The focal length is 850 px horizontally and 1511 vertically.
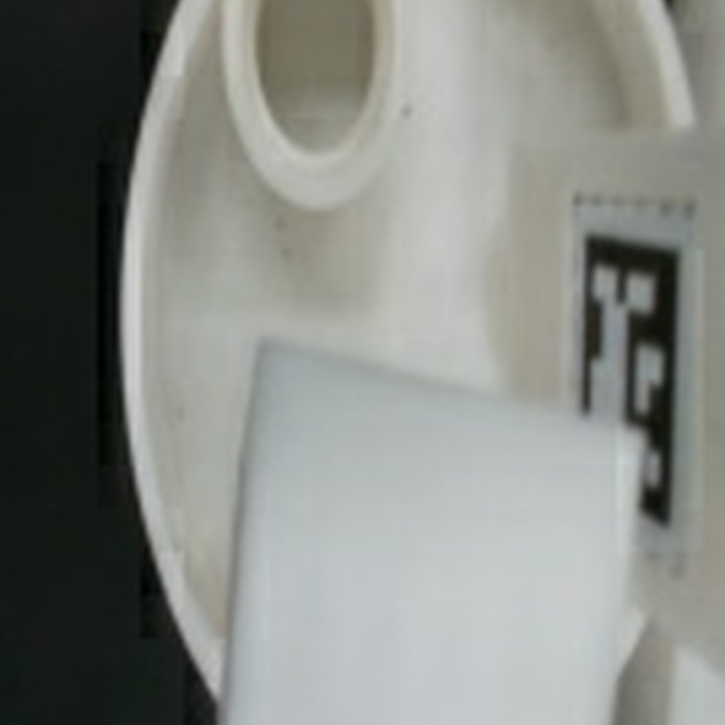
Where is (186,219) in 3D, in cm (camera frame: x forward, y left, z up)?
(16.1, 3.4, 1.5)

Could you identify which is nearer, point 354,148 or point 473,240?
point 354,148

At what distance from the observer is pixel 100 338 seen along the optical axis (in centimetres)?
17.2

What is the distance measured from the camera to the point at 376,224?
167 millimetres

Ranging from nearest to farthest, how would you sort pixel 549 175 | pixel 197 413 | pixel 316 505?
pixel 316 505 < pixel 549 175 < pixel 197 413

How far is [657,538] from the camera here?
11.6cm

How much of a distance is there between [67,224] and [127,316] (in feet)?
0.11

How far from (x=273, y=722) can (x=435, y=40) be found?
10.7 centimetres

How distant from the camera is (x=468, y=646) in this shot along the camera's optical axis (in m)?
0.08

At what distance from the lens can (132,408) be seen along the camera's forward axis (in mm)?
145

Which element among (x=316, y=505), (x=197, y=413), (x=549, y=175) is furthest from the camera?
(x=197, y=413)

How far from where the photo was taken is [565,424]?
75mm

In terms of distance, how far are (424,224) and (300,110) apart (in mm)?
27

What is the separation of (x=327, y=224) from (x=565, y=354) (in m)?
0.05

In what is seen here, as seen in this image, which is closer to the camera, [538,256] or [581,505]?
[581,505]

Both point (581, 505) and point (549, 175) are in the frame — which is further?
point (549, 175)

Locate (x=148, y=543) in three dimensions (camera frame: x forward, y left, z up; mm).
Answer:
(176, 45, -21)

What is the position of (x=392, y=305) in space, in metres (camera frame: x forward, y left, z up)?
(0.168, -0.006, 0.006)

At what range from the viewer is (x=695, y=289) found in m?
0.11

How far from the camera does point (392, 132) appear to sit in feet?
0.48

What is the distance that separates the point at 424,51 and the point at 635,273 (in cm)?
6.1

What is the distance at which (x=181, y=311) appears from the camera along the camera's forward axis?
0.16m
